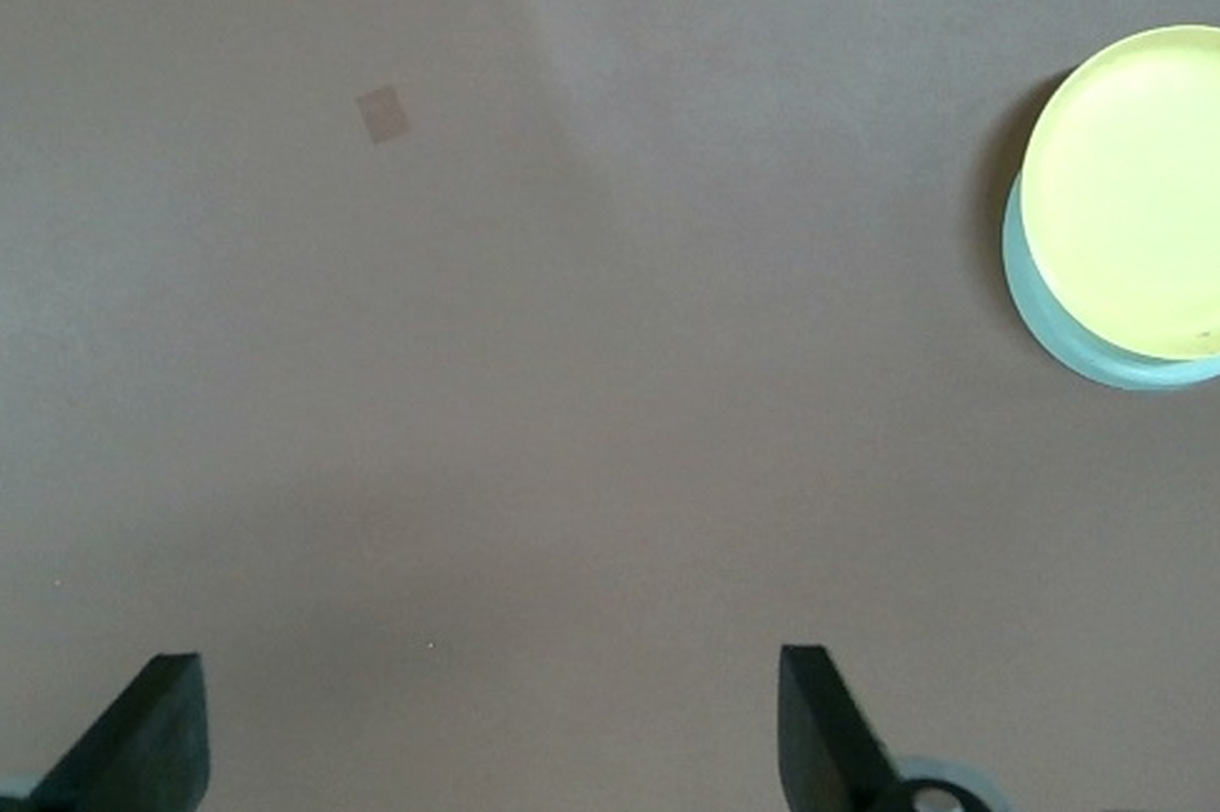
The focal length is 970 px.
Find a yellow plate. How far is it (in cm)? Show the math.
Pixel: (1188, 186)
Opposite edges: (1176, 26), (1176, 386)
Apparent size = 386 − 26 = 360 px
Real size ≈ 20.5 cm
Depth = focal length × real size / apparent size = 970 × 20.5 / 360 = 55.2 cm
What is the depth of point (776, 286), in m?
0.571
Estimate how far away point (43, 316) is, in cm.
57.4
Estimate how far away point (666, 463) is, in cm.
57.6
